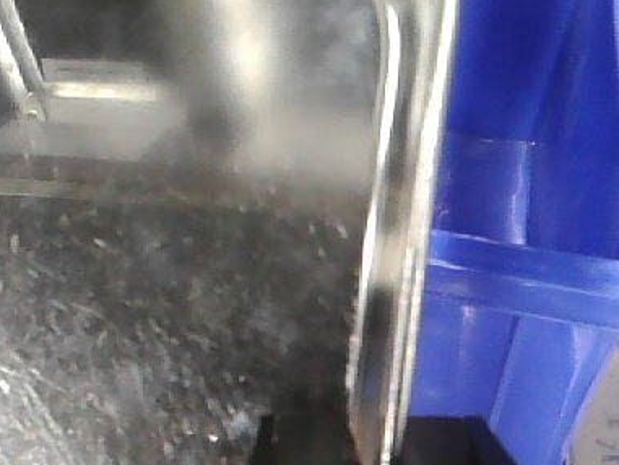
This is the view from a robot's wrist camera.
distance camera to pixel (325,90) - 0.157 m.
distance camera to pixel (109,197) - 0.169 m.
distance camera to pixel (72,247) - 0.165 m.
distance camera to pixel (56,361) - 0.159 m.
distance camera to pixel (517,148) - 0.622 m.
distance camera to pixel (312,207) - 0.160 m.
